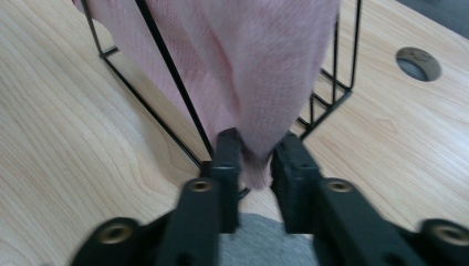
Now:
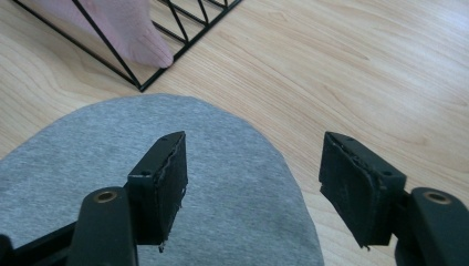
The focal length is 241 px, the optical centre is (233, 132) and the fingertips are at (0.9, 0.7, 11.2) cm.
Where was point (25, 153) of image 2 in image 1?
out of view
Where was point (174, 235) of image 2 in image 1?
out of view
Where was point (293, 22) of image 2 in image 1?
[405, 136]
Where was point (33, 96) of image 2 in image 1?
[116, 190]
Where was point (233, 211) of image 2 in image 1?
out of view
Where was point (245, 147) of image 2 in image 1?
out of view
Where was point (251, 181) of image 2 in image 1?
out of view
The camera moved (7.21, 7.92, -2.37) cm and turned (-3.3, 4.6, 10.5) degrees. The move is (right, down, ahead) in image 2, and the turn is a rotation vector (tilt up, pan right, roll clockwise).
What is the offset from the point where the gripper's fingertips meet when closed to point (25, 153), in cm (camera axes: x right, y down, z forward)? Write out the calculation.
Match in image 1: out of view, so can't triangulate
Estimated depth ≈ 16.9 cm
Right of the camera = (x - centre x) * depth / focal length = (25 - 233) * 16.9 / 241 = -14.6 cm
Down from the camera = (y - centre y) * depth / focal length = (153 - 132) * 16.9 / 241 = 1.5 cm
From the fingertips = (right, down, depth) - fingertips = (-14.6, 1.5, 16.9) - (0.9, 0.7, 11.2) = (-15.5, 0.8, 5.7) cm
Between the fingers? no
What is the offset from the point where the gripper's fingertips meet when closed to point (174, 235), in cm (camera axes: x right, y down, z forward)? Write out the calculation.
Match in image 1: out of view, so can't triangulate
Estimated depth ≈ 15.8 cm
Right of the camera = (x - centre x) * depth / focal length = (174 - 233) * 15.8 / 241 = -3.9 cm
Down from the camera = (y - centre y) * depth / focal length = (235 - 132) * 15.8 / 241 = 6.8 cm
From the fingertips = (right, down, depth) - fingertips = (-3.9, 6.8, 15.8) - (0.9, 0.7, 11.2) = (-4.8, 6.1, 4.6) cm
Between the fingers? no
